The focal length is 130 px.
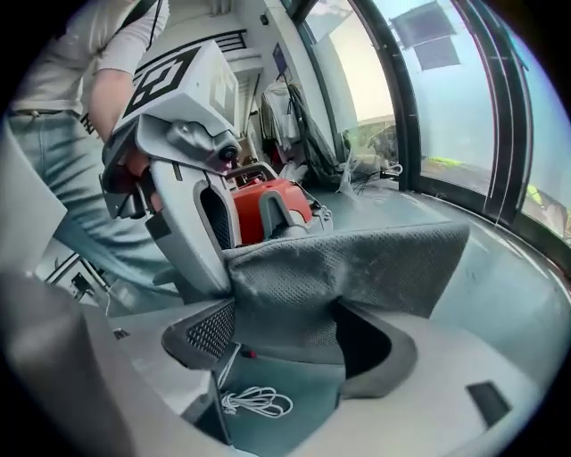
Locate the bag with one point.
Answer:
[357,263]

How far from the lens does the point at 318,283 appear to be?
0.083m

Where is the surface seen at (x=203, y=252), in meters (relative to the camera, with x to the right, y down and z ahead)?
(-0.061, 0.015, 0.092)

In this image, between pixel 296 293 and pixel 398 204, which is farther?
pixel 398 204

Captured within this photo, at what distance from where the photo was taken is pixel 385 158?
108.5cm

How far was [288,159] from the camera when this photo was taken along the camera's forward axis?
5.347 feet

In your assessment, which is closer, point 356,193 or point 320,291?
point 320,291

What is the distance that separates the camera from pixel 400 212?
715 mm

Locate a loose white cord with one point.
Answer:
(253, 402)

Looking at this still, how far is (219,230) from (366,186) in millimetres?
1335

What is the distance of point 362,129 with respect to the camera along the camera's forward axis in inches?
44.13

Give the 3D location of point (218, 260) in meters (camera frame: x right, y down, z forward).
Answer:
(-0.055, 0.023, 0.102)

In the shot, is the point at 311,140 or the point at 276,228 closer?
the point at 276,228

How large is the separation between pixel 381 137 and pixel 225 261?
65.15 inches

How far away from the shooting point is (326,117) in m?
1.270

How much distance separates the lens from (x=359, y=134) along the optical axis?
3.880 feet

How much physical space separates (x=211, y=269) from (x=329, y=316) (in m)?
0.093

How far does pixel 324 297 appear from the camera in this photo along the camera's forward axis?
0.083 m

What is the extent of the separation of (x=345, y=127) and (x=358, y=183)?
0.767 metres
